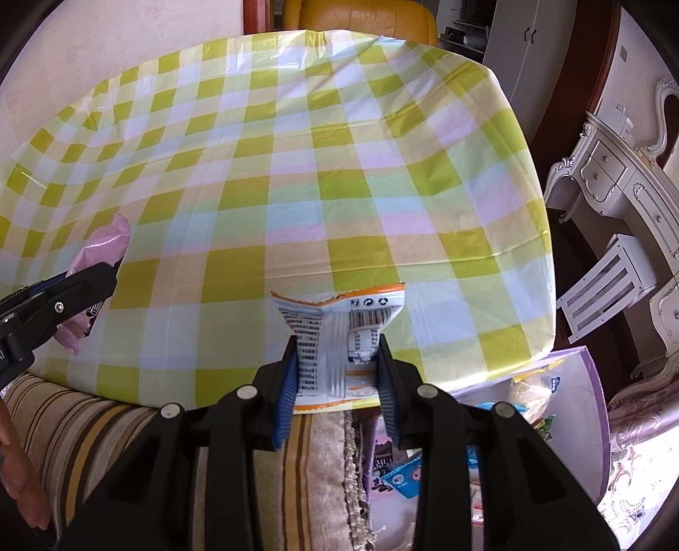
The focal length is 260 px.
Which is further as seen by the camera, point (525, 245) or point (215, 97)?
point (215, 97)

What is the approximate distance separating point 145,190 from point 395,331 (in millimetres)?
366

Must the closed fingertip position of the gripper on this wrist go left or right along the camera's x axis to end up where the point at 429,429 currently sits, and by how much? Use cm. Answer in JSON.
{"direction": "right", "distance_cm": 2.5}

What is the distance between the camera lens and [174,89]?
0.364 metres

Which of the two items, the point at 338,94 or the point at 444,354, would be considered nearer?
the point at 444,354

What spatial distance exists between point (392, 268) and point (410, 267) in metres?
0.017

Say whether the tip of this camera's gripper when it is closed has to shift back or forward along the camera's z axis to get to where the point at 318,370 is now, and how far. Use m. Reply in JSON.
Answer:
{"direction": "back", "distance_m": 0.028}

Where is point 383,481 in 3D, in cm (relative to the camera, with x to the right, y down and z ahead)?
(4.9, 21.8, 21.6)

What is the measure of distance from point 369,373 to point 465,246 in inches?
7.84

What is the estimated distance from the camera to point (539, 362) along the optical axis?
22.1 cm

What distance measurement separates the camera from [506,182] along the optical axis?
224 mm

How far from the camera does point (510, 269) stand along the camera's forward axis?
0.226 metres

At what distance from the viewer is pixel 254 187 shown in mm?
278

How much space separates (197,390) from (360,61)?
0.562 m

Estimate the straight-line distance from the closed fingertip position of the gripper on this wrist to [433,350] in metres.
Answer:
0.094

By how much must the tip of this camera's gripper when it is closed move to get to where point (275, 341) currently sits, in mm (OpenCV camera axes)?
(-47, 10, 56)

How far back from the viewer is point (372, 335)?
10.6 cm

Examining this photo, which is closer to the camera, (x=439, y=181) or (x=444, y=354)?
(x=444, y=354)

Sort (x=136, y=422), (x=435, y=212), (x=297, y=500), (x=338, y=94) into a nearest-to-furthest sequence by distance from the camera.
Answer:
1. (x=297, y=500)
2. (x=136, y=422)
3. (x=435, y=212)
4. (x=338, y=94)

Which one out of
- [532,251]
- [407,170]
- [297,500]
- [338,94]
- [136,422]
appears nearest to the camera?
[297,500]

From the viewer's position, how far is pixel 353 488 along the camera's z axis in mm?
139

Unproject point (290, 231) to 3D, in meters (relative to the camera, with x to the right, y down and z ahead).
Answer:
(-0.046, -0.045, 0.243)

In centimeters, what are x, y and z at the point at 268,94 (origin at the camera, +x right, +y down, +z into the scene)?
(-13.1, -35.0, 39.1)

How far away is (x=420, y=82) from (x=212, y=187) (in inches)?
13.52

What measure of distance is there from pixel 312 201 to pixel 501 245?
0.673 feet

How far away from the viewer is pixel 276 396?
0.252 ft

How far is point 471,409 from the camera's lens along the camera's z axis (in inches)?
2.78
